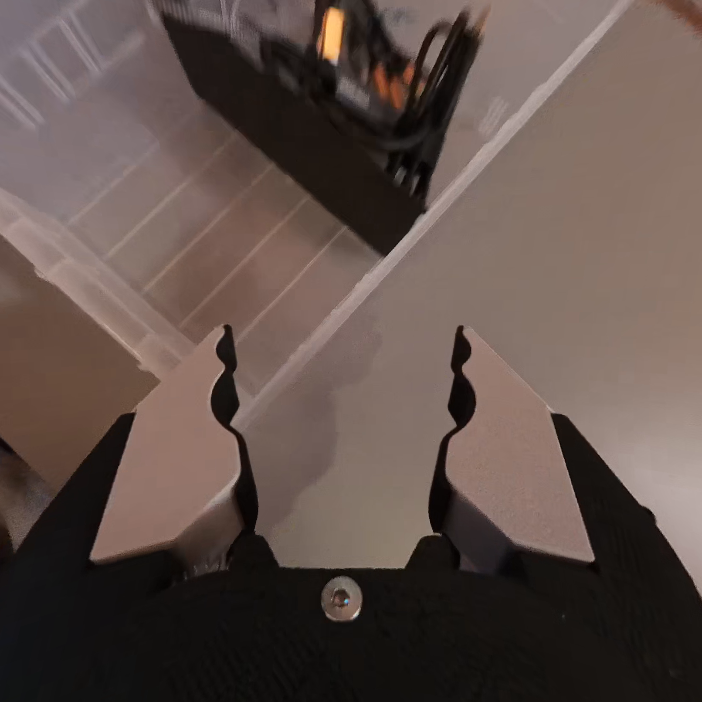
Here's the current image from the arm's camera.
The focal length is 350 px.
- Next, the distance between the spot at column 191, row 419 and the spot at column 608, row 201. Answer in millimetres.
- approximately 325 millimetres
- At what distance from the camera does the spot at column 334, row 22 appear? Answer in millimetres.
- approximately 216 millimetres
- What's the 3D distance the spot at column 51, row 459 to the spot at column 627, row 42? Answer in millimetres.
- approximately 523 millimetres
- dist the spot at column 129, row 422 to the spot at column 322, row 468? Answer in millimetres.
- approximately 158 millimetres
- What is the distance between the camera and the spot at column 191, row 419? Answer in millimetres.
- approximately 86 millimetres
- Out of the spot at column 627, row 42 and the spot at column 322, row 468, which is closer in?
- the spot at column 322, row 468
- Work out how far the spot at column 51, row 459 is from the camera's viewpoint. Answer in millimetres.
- approximately 215 millimetres
